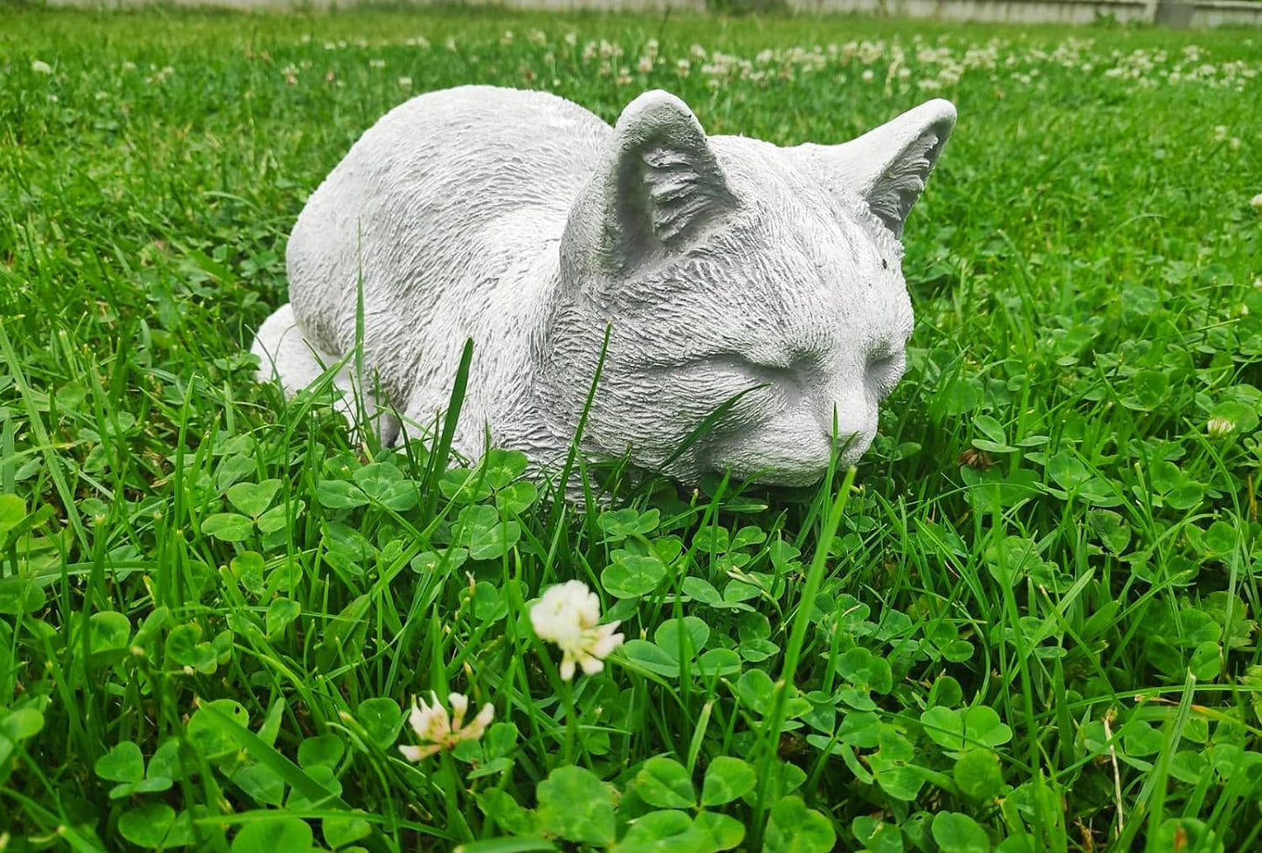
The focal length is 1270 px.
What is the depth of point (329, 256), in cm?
60.1
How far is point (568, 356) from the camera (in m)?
0.435
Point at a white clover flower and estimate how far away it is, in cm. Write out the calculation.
Location: (575, 628)
Endpoints: (549, 587), (601, 669)
Span in the image = √((601 − 549)² + (669 − 587)²) = 97 px
Actual span ≈ 2.3 cm
Depth = focal length × actual span ÷ span in the image = 1270 × 2.3 ÷ 97 = 30.1 cm
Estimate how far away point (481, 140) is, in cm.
58.5
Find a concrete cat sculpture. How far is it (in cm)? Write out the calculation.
Location: (626, 263)
Endpoints: (288, 263), (904, 293)
Span in the image = √((904 − 288)² + (293 − 263)²) = 617 px
Actual span ≈ 21.2 cm
Depth = focal length × actual span ÷ span in the image = 1270 × 21.2 ÷ 617 = 43.6 cm
